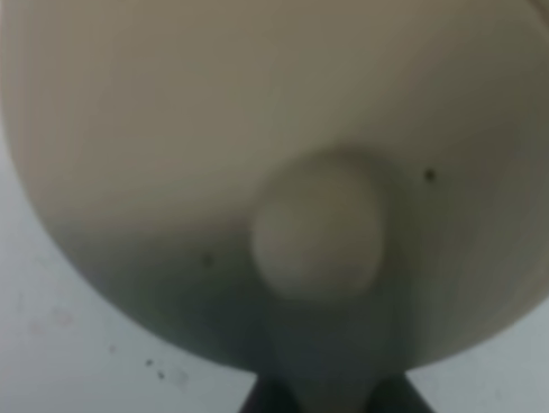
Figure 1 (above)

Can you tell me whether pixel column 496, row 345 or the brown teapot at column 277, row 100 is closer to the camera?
brown teapot at column 277, row 100
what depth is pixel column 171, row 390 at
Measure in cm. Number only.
18.9
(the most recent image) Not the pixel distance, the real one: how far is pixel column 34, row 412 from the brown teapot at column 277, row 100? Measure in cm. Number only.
14.4
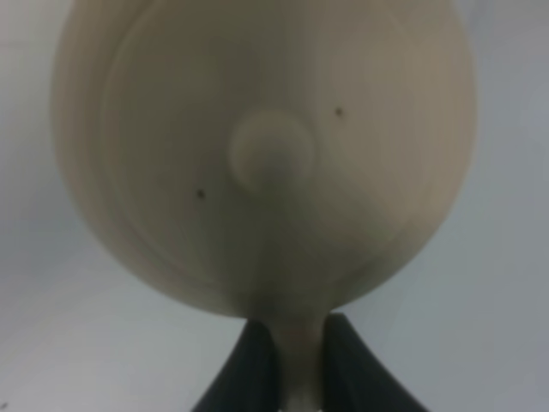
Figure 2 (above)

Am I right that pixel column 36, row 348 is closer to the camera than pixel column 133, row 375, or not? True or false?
true
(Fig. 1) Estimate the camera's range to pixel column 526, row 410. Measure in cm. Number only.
18.5
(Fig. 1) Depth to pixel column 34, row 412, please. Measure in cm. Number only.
19.7
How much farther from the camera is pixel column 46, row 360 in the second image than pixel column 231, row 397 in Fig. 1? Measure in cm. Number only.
4.7
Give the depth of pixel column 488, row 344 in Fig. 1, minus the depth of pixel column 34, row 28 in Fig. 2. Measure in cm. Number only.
2.8
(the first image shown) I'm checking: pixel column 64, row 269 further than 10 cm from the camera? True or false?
true
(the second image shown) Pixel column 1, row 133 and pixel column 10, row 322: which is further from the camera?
pixel column 10, row 322
